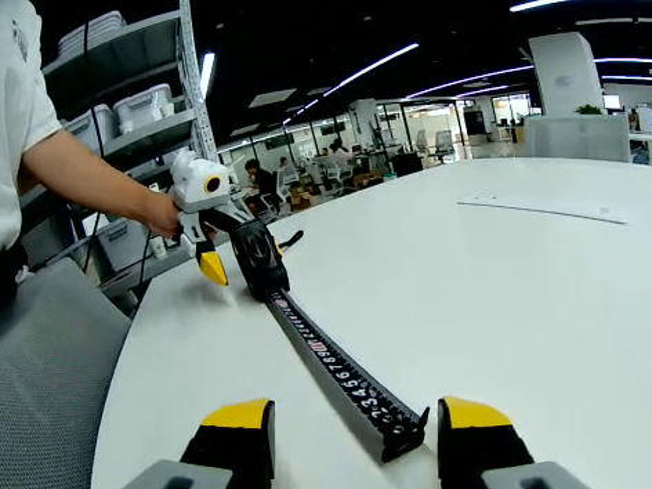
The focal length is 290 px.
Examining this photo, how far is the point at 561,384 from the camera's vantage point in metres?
0.10

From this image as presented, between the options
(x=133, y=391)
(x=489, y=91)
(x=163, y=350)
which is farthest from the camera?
(x=489, y=91)

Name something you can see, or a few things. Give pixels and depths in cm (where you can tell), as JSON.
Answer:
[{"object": "hook", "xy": [402, 442], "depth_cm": 10.0}, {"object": "grey chair", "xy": [10, 379]}]

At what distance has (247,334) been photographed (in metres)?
0.26

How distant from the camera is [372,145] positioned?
525.6 centimetres

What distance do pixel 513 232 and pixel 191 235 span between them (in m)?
0.41

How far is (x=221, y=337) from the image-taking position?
0.27 meters

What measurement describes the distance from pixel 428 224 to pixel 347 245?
4.82 inches

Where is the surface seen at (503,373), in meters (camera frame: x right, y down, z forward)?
(0.097, 0.071, 0.128)

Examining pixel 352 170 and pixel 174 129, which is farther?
pixel 352 170

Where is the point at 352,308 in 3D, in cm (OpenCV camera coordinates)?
(2.3, 5.6, 25.0)

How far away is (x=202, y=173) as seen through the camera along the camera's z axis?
36.4cm

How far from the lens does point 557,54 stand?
9.330 ft

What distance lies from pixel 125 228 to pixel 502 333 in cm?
150.3

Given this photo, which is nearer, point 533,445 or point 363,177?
point 533,445

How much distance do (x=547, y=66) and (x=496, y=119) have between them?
167.9cm

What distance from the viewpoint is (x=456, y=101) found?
4.83m

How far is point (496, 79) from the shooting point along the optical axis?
4385 millimetres
